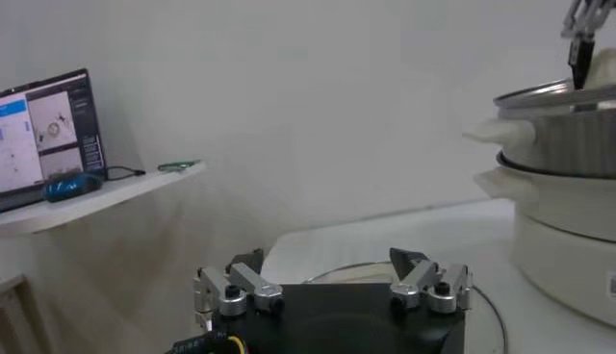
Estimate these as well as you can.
- steamer in frame: YES
- can see the laptop: YES
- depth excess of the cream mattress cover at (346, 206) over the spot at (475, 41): cream mattress cover not visible
